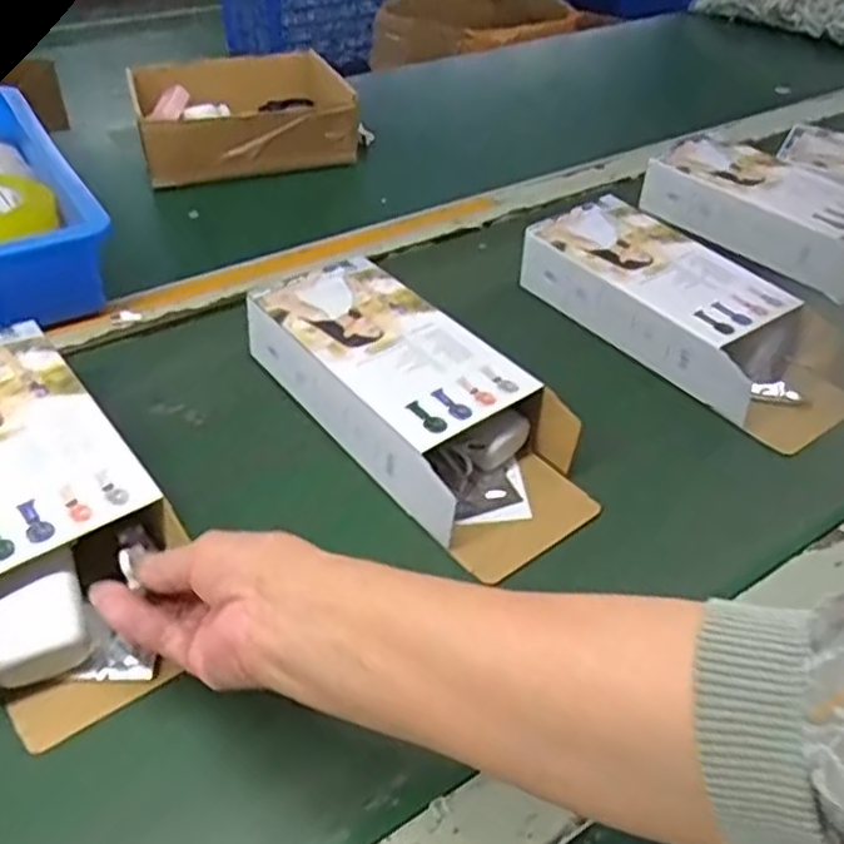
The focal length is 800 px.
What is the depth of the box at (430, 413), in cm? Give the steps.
Opposite edges: (296, 275), (562, 541)
Physical span ≈ 24.0 cm
Span in the image = √((562 − 296)² + (541 − 275)²) = 376 px
Distance from the camera = focal length × physical span / span in the image = 800 × 24.0 / 376 = 51.1 cm
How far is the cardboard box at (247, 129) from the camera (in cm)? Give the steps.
Opposite edges: (137, 126), (357, 97)
Physical span ≈ 23.4 cm
Span in the image = √((357 − 137)² + (126 − 97)²) = 222 px
Distance from the camera = focal length × physical span / span in the image = 800 × 23.4 / 222 = 84.3 cm
